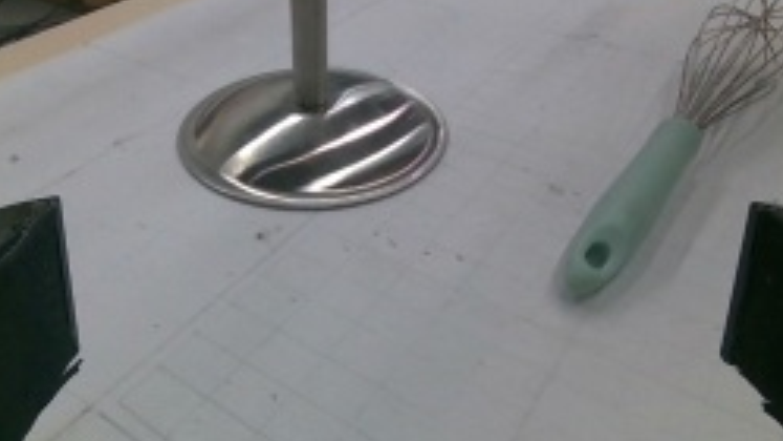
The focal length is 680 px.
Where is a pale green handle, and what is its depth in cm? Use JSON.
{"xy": [624, 212], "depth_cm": 28.3}
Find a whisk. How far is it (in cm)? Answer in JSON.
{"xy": [743, 51], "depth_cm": 46.5}
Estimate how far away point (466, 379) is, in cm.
24.0
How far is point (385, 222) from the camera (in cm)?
31.5
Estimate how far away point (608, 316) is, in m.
0.264
